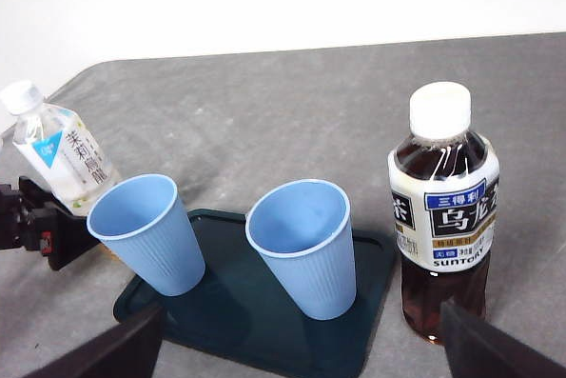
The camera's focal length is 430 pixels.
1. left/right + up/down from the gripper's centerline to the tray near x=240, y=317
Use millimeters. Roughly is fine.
59mm left, then 168mm down
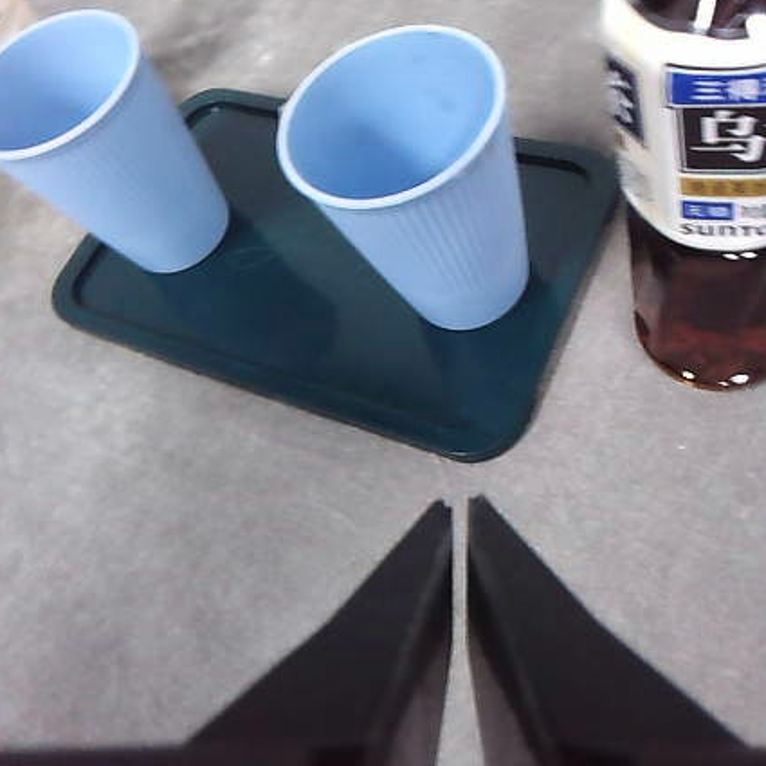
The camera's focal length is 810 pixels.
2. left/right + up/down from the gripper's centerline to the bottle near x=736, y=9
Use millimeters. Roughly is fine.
61mm right, then 73mm up
